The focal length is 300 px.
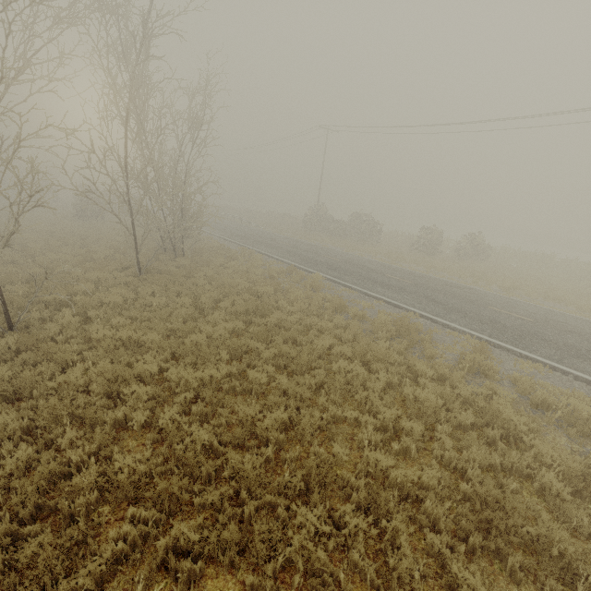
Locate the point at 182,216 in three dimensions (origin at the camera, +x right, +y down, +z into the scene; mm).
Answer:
(-6735, -4701, 17594)

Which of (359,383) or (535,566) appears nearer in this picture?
(535,566)

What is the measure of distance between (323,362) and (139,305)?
7181mm

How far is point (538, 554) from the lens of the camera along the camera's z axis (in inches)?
172

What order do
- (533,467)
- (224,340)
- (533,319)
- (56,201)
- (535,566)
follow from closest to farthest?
(535,566), (533,467), (224,340), (533,319), (56,201)

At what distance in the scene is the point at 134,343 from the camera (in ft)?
28.3

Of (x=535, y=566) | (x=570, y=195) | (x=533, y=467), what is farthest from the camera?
(x=570, y=195)

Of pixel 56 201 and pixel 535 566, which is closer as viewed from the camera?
pixel 535 566

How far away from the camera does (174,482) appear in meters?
4.32

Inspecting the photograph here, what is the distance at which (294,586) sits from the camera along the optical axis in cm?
361

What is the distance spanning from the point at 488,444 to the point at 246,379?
5678 mm

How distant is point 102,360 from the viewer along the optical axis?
7.54m

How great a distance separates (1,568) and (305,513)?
3.75 metres

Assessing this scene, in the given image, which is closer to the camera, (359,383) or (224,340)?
(359,383)

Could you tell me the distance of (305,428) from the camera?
5.93 metres

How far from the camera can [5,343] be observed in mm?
7609

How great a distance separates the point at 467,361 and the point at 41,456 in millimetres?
10002

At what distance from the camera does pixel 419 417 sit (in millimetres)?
6699

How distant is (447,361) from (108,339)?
9924 mm

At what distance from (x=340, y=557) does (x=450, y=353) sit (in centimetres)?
743

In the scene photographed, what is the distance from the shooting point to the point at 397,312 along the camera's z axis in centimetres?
1295

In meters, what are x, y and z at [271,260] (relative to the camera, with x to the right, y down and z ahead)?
(-1.58, -2.33, 19.88)
